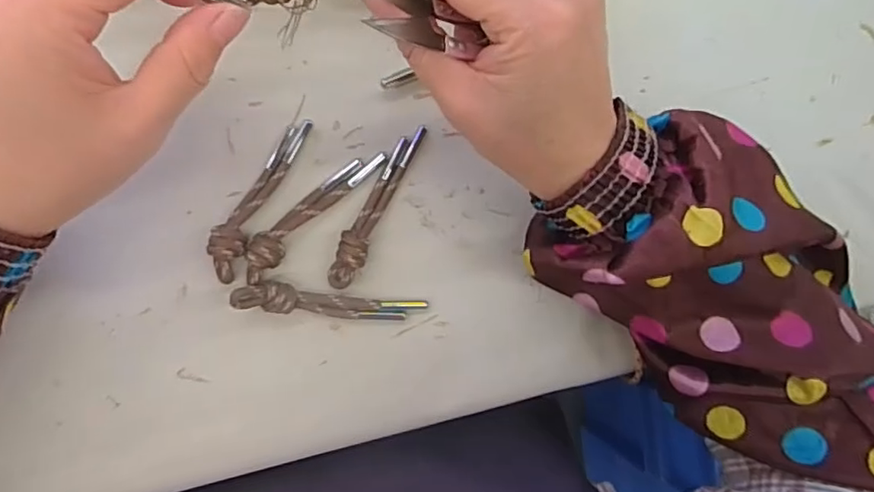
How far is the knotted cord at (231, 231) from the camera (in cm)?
28.4
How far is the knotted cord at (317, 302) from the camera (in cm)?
28.6
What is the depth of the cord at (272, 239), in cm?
28.8
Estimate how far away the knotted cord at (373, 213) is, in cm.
29.3
